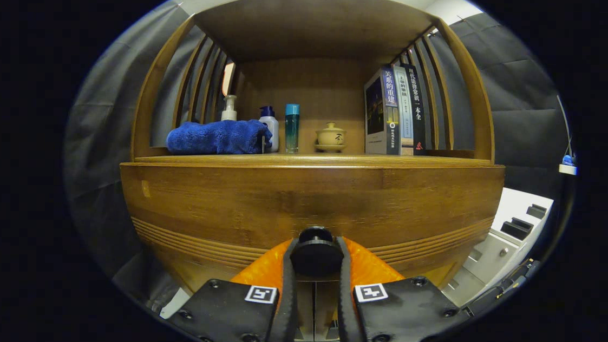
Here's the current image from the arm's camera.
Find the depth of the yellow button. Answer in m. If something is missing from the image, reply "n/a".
n/a
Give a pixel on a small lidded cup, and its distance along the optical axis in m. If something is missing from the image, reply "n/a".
[330, 137], 0.452 metres
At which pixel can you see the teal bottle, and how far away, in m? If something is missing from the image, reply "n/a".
[292, 127], 0.465 metres
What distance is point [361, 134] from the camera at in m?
0.534 metres
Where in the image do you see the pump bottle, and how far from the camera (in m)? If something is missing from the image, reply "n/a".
[229, 108], 0.455 metres
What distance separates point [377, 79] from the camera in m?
0.384 metres
